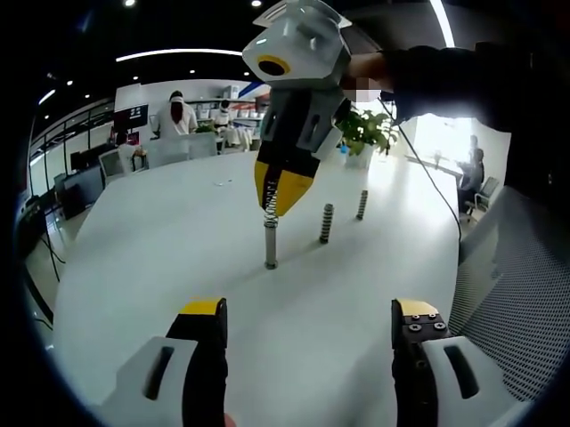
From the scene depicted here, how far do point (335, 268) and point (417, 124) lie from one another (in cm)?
395.4

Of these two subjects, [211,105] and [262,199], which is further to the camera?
[211,105]

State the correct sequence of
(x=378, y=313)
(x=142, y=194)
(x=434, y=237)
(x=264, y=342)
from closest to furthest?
(x=264, y=342) < (x=378, y=313) < (x=434, y=237) < (x=142, y=194)

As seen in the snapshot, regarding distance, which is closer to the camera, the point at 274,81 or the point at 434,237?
the point at 274,81

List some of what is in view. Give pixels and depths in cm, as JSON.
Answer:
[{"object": "spring", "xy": [272, 203], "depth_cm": 18.1}]

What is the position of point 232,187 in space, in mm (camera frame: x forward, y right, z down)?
(500, -190, -90)

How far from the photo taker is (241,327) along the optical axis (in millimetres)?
145

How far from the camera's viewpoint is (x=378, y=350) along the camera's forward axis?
12.9cm

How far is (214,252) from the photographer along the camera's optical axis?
0.239 meters

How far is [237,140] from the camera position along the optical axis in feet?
7.229

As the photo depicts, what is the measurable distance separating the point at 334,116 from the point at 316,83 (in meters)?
0.033

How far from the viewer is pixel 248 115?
128.91 inches

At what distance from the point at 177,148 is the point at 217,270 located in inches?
40.48

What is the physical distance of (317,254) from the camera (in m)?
0.257

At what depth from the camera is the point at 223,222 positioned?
314mm

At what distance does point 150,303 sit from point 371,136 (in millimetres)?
881

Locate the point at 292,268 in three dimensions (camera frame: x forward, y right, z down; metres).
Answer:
(0.229, -0.010, 0.061)

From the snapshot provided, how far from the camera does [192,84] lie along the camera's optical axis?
97.93 inches
